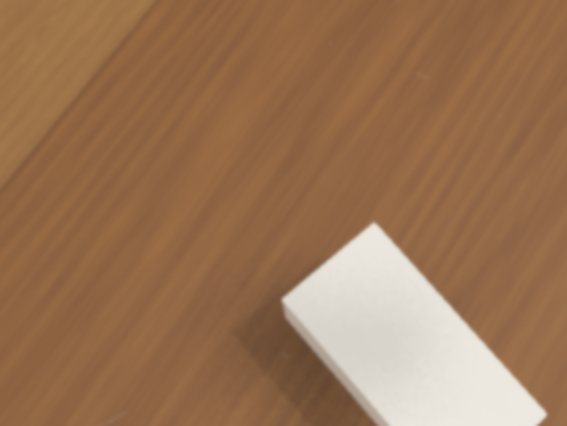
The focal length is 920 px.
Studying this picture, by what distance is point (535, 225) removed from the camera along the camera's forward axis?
345 millimetres

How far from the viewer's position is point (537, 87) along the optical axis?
361mm

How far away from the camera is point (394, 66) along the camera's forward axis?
366 mm

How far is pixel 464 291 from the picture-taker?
339 mm

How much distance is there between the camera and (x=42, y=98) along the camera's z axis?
1060 millimetres

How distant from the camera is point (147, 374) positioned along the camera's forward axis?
33.5 cm

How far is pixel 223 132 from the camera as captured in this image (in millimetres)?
361

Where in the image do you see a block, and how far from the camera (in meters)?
(411, 364), 0.299 meters

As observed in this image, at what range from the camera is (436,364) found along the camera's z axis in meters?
0.30
